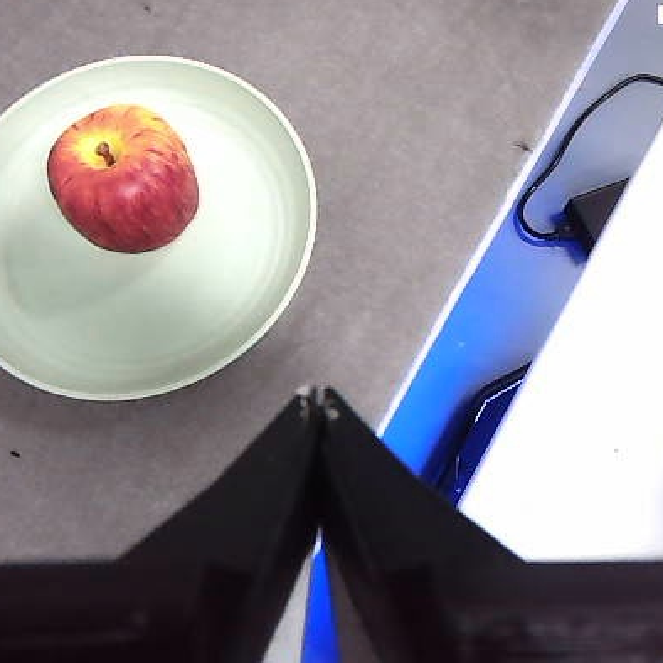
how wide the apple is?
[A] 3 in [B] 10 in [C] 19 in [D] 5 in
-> A
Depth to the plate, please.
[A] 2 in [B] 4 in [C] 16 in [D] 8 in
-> C
